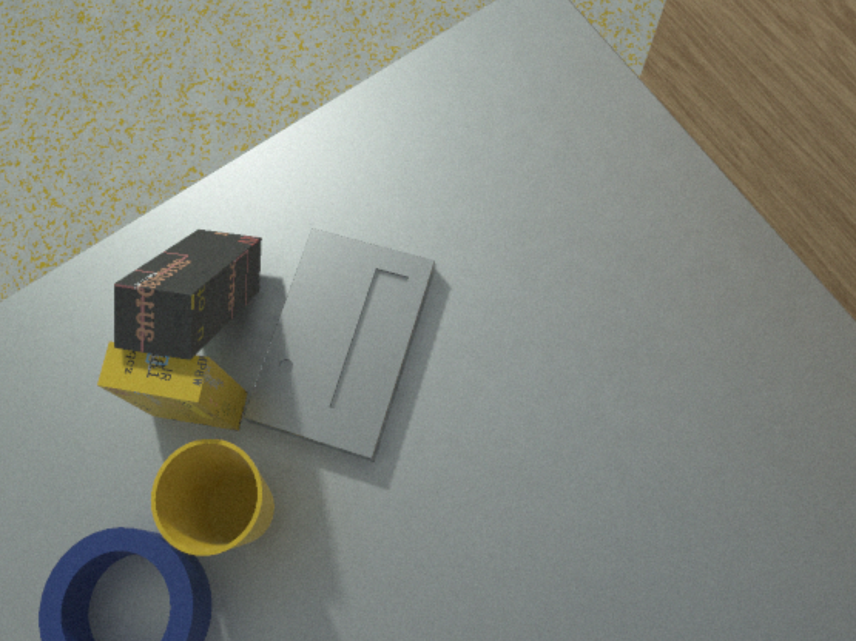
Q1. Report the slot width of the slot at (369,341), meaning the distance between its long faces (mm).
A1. 26 mm.

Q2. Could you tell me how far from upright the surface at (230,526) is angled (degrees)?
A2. 90 deg.

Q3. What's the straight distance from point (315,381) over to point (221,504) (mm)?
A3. 113 mm.

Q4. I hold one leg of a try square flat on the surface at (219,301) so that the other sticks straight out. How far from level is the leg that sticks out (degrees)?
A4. 0 deg.

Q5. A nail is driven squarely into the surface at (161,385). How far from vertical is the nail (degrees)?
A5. 1 deg.

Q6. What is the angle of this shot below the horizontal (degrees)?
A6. 74 deg.

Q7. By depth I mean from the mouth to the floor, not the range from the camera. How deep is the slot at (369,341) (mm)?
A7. 4 mm.

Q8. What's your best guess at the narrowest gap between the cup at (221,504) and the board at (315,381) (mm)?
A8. 34 mm.

